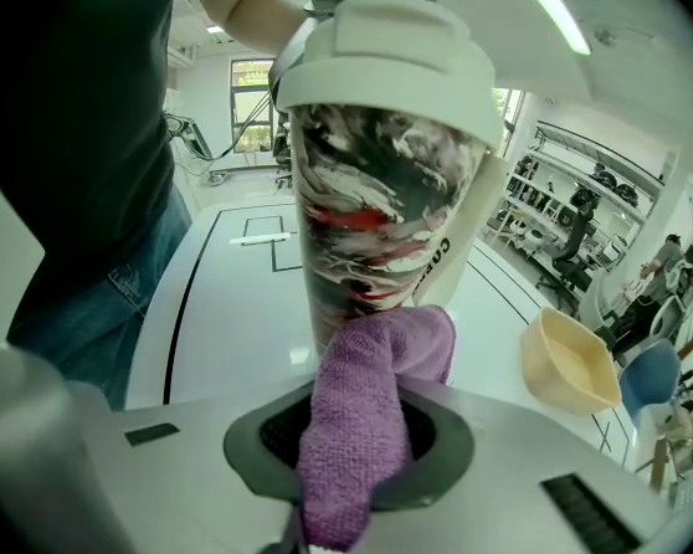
Question: depth of the point at (x=483, y=235)
Use meters. Reply in plain English.
Answer: Approximately 2.43m.

Question: need distance the point at (x=262, y=268) to the point at (x=518, y=360)
Use meters. Reply in plain English.
Answer: I get 0.38m.

Question: How long would a straight line from the point at (x=244, y=174) to the point at (x=483, y=235) be? Use meters. Reply in plain English.
Answer: Straight line: 5.08m.

Question: Let me know whether the point at (x=256, y=181) is farther from the camera than 1.9m. Reply YES or NO.
Answer: YES

Question: please estimate depth for the point at (x=234, y=179)
Use meters. Reply in plain English.
Answer: It's 3.55m away.

